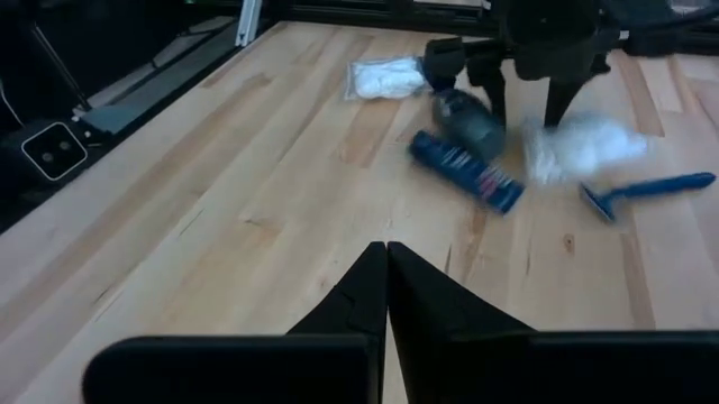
If a waterline drawn on the image rose steadily from its bottom edge, which of the dark blue tube or the white packet @ (x=383, y=77) would it reach last? Answer: the white packet
Should the camera pan left to bring the dark blue tube to the centre of the shot? Answer: no
